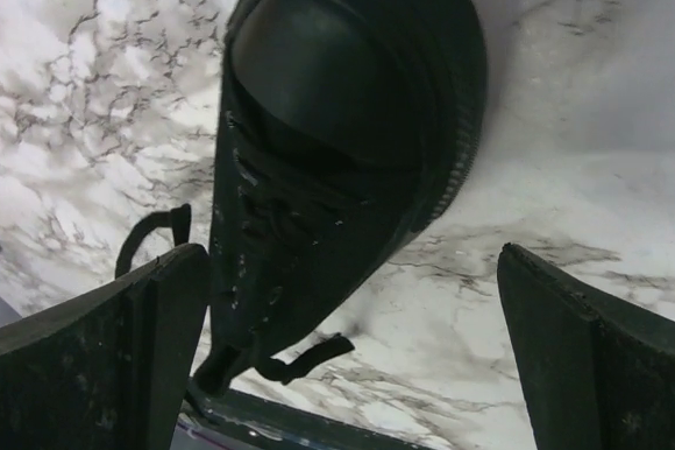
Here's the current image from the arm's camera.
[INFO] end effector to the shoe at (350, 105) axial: 13 mm
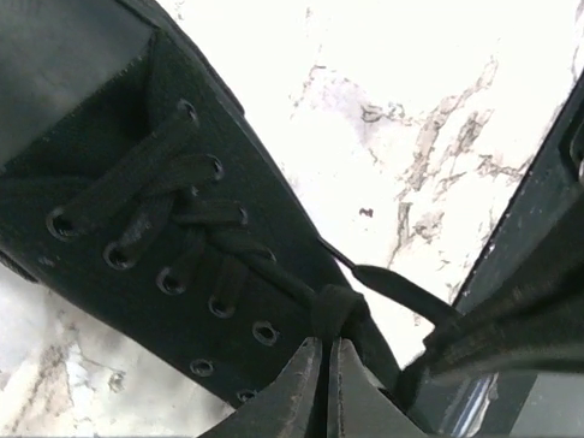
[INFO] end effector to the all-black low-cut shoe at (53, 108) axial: 33 mm
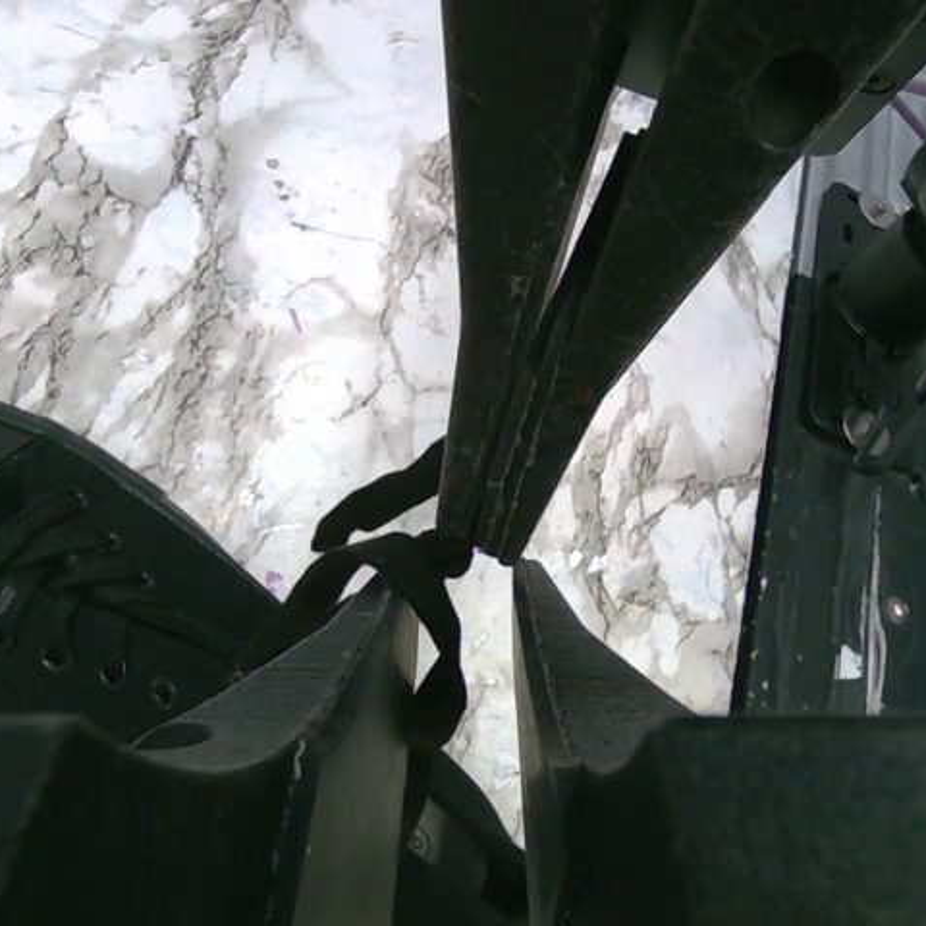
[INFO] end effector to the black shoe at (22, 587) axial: 41 mm
